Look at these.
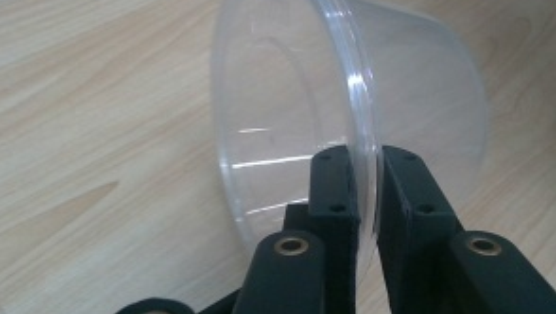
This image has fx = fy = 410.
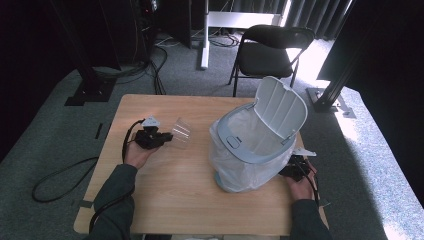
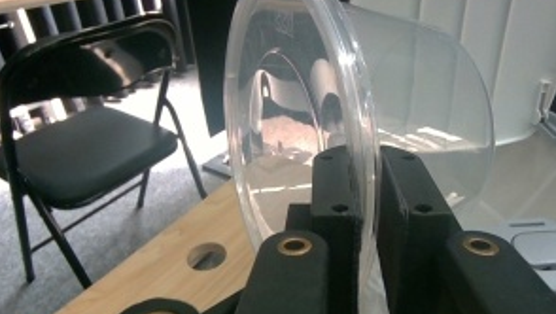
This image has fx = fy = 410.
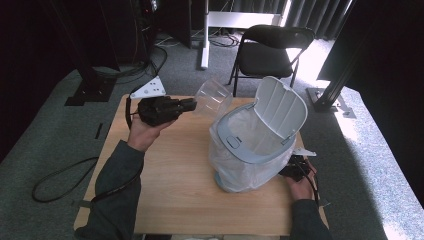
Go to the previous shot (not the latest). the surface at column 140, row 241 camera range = 142.9cm
